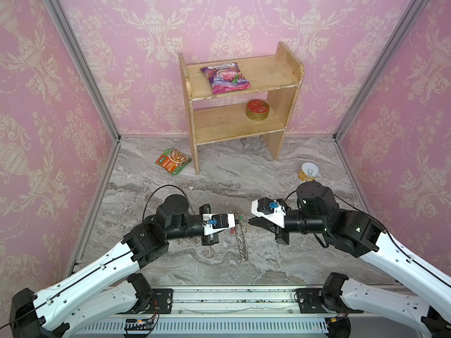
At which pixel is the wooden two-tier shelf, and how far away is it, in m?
(282, 75), 0.837 m
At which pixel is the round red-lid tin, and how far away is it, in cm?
(256, 110), 98.9 cm
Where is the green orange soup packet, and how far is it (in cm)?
(173, 161), 110.7 cm
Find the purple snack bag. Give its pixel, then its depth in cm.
(223, 77), 77.0 cm
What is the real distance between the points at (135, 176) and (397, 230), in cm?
109.0
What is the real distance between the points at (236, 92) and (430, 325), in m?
0.721
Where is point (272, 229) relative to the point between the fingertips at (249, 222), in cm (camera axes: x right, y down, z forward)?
5.2, 0.4, -5.2
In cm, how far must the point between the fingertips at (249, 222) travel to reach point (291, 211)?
12.6
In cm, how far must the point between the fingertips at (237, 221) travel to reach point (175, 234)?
17.9
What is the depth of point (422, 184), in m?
0.772
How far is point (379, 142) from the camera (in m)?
0.974
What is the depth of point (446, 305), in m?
0.403
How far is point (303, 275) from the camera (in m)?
0.800
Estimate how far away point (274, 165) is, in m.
1.115
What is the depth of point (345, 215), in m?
0.499
